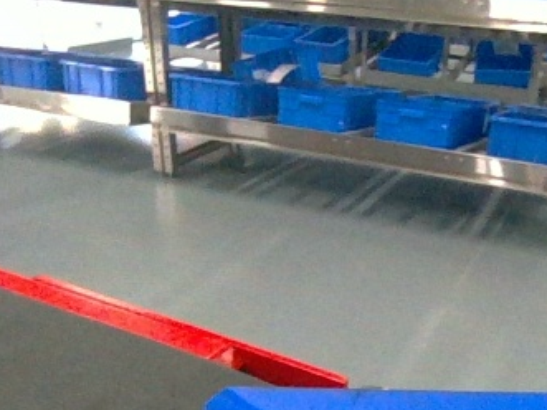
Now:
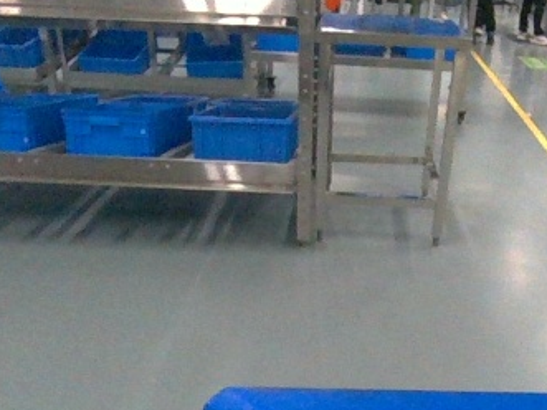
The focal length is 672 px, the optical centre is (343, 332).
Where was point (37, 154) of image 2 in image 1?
[349, 136]
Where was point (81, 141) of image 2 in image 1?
[389, 129]
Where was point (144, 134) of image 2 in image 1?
[445, 128]
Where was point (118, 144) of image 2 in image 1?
[419, 135]
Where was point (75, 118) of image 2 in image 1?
[387, 108]
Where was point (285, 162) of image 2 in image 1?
out of view
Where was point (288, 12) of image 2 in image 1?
out of view
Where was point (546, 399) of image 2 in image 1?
on the gripper
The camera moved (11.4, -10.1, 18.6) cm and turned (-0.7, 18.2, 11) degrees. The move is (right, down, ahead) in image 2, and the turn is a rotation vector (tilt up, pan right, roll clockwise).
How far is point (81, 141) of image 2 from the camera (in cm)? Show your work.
In image 1: (389, 129)
Lens distortion: small
Corrected for the turn = (389, 129) rotated by (0.7, -18.2, -11) degrees = (130, 128)
Parallax in x = 130 - 81 = 49 px
Pixels from centre = 130 - 343 = -213 px
Depth = (focal length · move right - pixels from centre · move ahead) / parallax = (672 · 11.4 - (-213) · 18.6) / 49 = (7660.8 - (-3961.8)) / 49 = 11622.6 / 49 = 237.2 cm
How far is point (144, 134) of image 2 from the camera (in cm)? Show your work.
In image 1: (445, 128)
Lens distortion: small
Corrected for the turn = (445, 128) rotated by (0.7, -18.2, -11) degrees = (188, 121)
Parallax in x = 188 - 144 = 44 px
Pixels from centre = 188 - 343 = -155 px
Depth = (focal length · move right - pixels from centre · move ahead) / parallax = (672 · 11.4 - (-155) · 18.6) / 44 = (7660.8 - (-2883)) / 44 = 10543.8 / 44 = 239.6 cm
